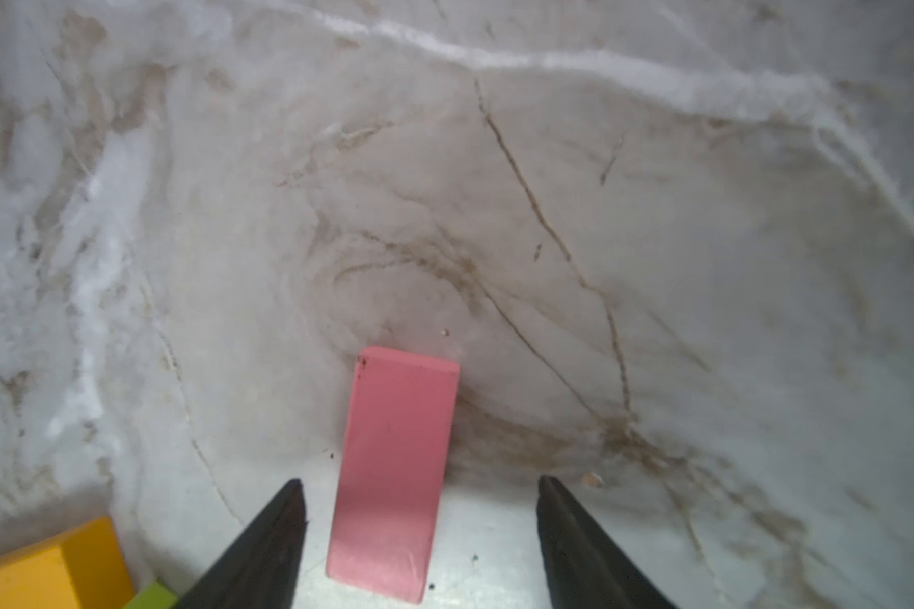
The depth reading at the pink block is 3.7 in.
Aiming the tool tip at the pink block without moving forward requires 0.4 in left and 0.3 in up.
